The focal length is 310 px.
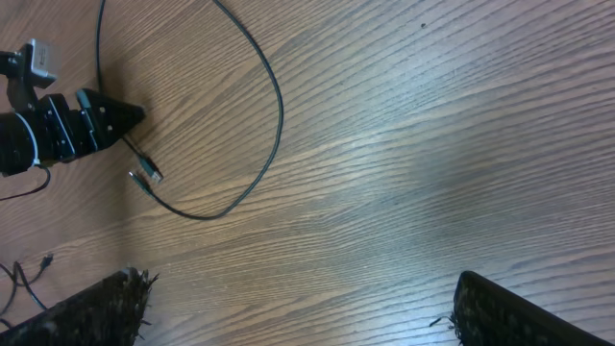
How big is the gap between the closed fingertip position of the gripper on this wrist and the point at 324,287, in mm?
291

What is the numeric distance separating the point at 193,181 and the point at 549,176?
388mm

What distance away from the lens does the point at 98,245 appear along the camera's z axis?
50.6 cm

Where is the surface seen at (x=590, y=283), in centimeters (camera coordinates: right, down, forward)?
(25.0, 9.7, 27.0)

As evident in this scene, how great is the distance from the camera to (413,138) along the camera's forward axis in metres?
0.305

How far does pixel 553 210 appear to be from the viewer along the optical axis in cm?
27.2

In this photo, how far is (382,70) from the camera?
1.004 ft

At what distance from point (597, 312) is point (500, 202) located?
12.3 centimetres

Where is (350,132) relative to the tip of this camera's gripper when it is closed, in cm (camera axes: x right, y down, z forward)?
(4.8, -7.6, 23.2)

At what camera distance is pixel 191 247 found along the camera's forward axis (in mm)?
432

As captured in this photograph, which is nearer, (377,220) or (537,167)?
(537,167)

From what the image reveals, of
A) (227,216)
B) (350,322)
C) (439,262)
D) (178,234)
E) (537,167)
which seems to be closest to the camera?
(537,167)

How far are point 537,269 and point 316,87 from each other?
274 millimetres

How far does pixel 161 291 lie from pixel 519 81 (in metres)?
0.518

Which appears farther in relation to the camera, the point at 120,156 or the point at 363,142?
the point at 120,156

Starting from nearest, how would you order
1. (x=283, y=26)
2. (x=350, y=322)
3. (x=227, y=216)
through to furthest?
1. (x=283, y=26)
2. (x=350, y=322)
3. (x=227, y=216)

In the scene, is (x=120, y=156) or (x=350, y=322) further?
(x=120, y=156)

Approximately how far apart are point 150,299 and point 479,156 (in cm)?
49.4

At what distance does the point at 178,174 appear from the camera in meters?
0.421

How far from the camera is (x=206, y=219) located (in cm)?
41.5

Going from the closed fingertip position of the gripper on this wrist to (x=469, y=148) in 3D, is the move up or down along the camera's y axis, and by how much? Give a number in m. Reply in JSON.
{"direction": "up", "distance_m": 0.056}

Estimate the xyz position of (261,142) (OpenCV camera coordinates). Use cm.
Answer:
(-5.0, -3.4, 36.7)

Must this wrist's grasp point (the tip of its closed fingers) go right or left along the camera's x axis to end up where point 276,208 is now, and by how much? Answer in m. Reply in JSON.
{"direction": "left", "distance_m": 0.034}

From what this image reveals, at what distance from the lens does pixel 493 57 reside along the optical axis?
0.889ft

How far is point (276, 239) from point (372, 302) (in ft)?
0.430

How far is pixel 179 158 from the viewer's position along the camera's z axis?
0.416m

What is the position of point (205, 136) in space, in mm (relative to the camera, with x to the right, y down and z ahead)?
(-126, -44, 396)
